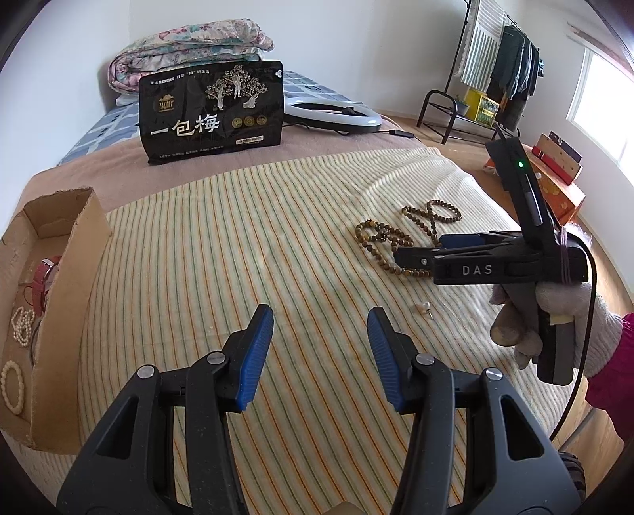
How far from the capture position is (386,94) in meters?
1.69

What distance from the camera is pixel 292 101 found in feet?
1.75

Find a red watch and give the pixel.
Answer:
[44,277]

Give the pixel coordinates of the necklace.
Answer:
(380, 237)

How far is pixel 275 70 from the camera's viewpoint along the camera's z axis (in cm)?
31.3

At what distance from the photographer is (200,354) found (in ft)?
0.50

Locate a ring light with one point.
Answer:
[333, 115]

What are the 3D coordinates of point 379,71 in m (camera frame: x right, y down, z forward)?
(0.481, -1.400, 1.498)

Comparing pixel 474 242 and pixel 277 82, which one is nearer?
pixel 474 242

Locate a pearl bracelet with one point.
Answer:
(12, 384)

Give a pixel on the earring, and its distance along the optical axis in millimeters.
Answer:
[424,307], 210 millimeters

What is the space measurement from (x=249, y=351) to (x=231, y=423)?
3.80 inches

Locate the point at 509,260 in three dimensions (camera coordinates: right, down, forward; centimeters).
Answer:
(12.4, 0.7, 12.2)

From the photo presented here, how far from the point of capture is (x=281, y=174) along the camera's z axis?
0.32m

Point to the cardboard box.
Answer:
[67,285]

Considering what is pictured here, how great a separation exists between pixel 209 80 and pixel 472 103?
2.21 meters

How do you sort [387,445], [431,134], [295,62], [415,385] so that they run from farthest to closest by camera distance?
[431,134], [295,62], [387,445], [415,385]

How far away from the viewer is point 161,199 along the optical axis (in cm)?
25.9

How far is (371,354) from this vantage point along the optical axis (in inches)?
6.89

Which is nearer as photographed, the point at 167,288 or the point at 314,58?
the point at 167,288

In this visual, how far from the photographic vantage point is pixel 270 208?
27.1cm

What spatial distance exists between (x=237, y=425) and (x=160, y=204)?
256 millimetres

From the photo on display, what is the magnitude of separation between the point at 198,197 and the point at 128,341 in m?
0.18
